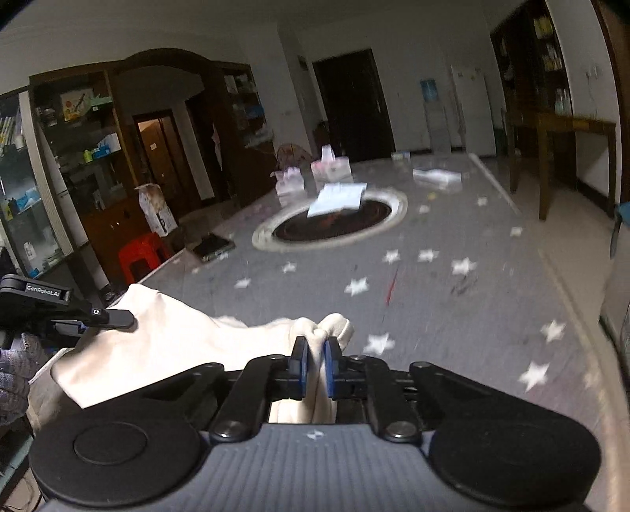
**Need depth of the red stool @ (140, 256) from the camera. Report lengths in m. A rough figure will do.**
1.8

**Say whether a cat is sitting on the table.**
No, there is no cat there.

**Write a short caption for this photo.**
Gripper holding cream fabric in a dim room

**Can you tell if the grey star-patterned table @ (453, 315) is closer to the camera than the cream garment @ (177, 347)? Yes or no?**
no

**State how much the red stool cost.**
Can't tell; the photo doesn't show its price.

